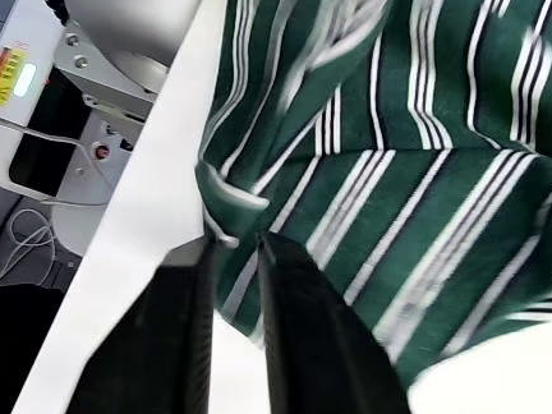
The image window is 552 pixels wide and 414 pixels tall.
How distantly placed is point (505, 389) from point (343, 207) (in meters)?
0.099

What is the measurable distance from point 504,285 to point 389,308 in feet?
0.143

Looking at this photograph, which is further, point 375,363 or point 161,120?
point 161,120

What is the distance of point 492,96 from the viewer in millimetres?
162

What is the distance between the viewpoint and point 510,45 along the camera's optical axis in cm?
15.6

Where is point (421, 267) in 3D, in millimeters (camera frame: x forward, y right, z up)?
(150, 54, -23)

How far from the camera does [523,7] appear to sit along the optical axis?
167 mm

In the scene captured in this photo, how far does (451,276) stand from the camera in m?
0.152

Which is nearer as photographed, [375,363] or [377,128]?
[375,363]

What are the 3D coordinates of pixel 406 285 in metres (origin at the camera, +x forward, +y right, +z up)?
(0.150, 0.049, -0.029)

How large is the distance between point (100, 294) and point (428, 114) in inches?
6.45

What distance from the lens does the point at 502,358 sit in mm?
166

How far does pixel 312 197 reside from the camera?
15.6 centimetres

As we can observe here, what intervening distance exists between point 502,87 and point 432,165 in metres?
0.044

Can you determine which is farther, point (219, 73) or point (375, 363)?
point (219, 73)

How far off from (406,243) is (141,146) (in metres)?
0.126

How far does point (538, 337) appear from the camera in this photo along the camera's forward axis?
16.6cm

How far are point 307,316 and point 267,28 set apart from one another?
5.56 inches

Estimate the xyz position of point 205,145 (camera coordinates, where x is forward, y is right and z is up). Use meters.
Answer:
(0.167, -0.031, 0.027)

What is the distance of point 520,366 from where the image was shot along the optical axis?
0.542 feet

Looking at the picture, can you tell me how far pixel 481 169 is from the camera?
152 mm
